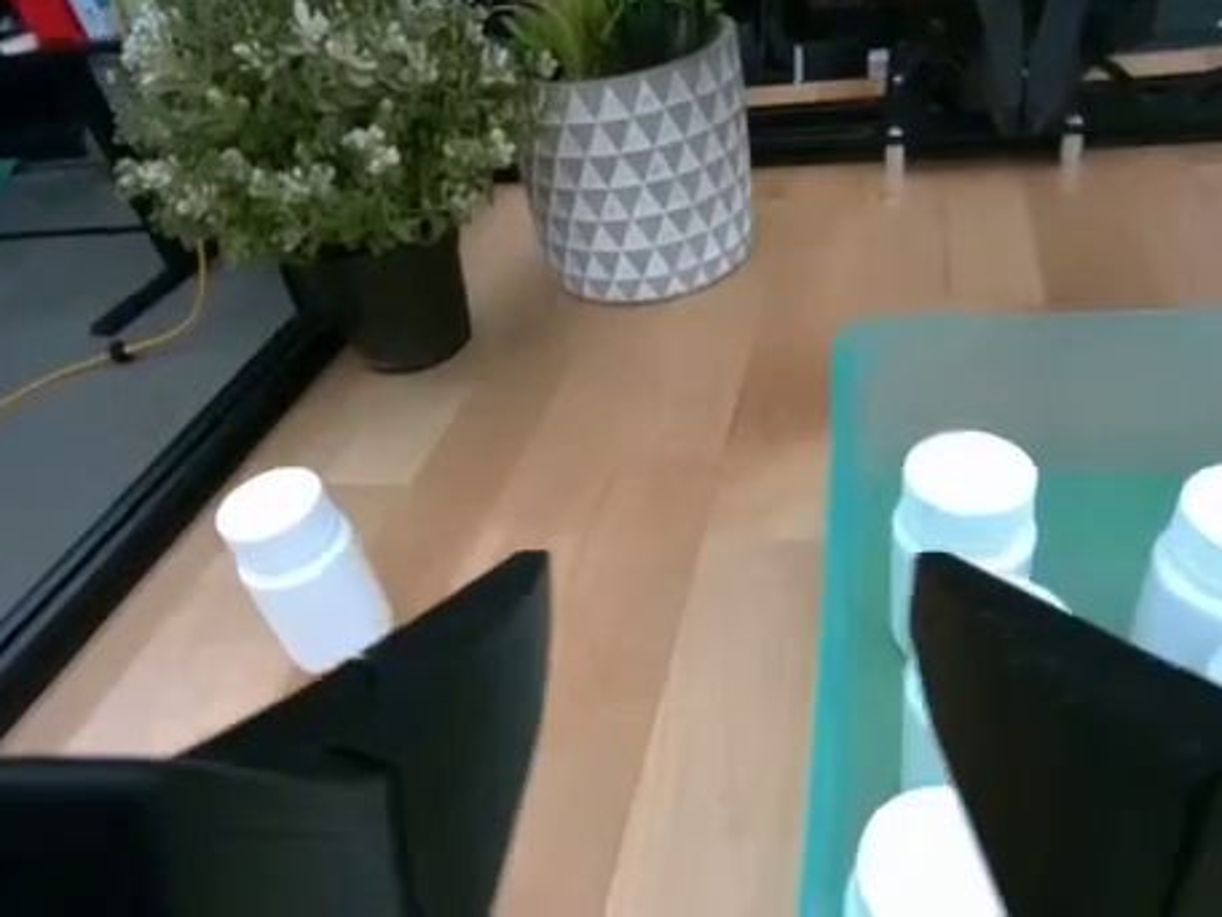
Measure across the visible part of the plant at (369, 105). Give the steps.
Actual span ≈ 18.0 cm
Opposite edges: (119, 105), (531, 105)
Span in the image = 531 - 119 = 412 px
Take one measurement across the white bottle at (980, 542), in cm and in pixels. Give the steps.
Actual span ≈ 3.9 cm
Opposite edges: (893, 542), (1035, 542)
Span in the image = 1035 - 893 = 142 px
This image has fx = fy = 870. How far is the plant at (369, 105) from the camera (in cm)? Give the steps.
Depth = focal length * actual span / span in the image = 870 * 18.0 / 412 = 38.0 cm
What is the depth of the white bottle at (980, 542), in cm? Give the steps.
Depth = focal length * actual span / span in the image = 870 * 3.9 / 142 = 23.9 cm
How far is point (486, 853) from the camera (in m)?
0.081
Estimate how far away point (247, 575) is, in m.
0.296
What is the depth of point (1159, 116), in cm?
54.5
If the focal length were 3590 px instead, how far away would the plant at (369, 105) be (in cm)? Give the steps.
Depth = focal length * actual span / span in the image = 3590 * 18.0 / 412 = 156.8 cm
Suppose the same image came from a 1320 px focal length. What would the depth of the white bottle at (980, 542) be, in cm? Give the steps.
Depth = focal length * actual span / span in the image = 1320 * 3.9 / 142 = 36.3 cm
